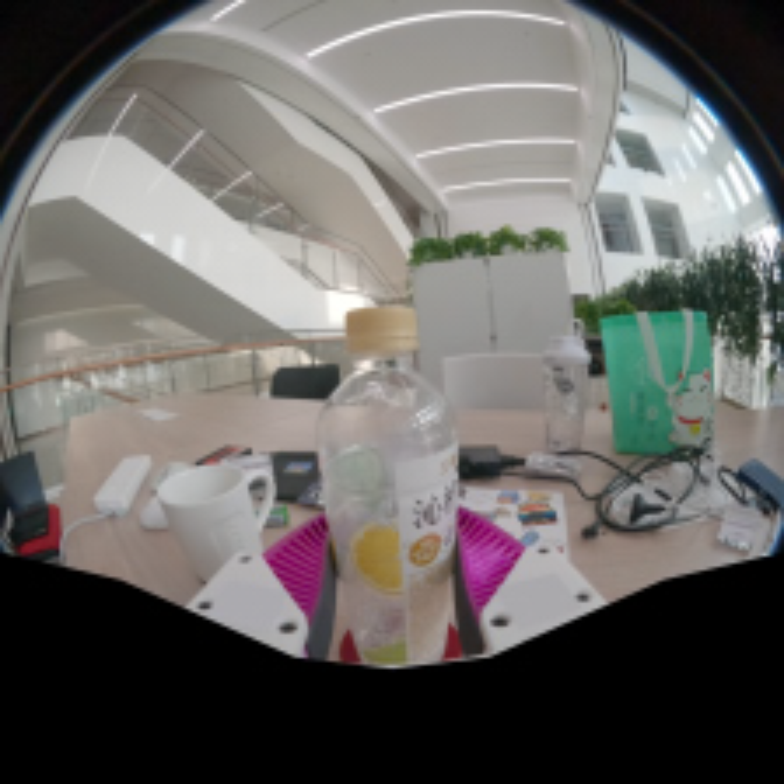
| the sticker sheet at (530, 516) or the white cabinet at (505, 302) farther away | The white cabinet. |
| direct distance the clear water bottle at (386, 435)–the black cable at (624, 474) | 44 cm. |
